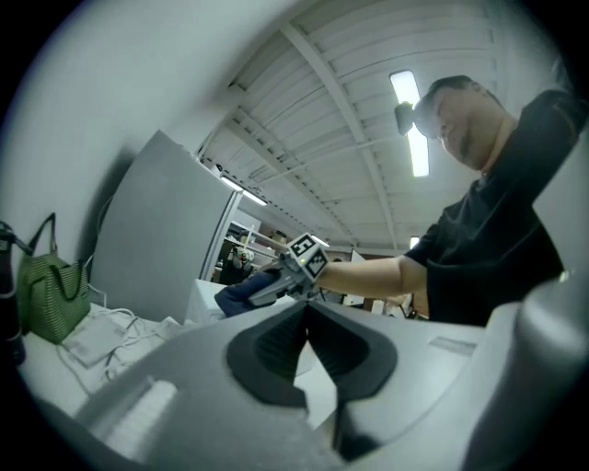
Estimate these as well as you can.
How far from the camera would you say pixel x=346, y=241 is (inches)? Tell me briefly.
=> Along the camera's viewing axis, pixel x=346, y=241 is 179.4 in out.
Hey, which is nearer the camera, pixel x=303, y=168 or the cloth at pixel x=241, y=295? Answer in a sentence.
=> Pixel x=303, y=168 and the cloth at pixel x=241, y=295 differ in depth, and the closer of them is the cloth at pixel x=241, y=295.
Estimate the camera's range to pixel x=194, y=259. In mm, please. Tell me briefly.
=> The camera is separated from pixel x=194, y=259 by 589 mm.
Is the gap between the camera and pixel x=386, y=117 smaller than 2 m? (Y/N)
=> Y
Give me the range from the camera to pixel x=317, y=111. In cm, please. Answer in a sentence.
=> From the viewpoint of this photo, pixel x=317, y=111 is 135.5 cm away.
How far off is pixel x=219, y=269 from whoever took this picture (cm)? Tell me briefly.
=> Pixel x=219, y=269 has a depth from the camera of 194.0 cm.
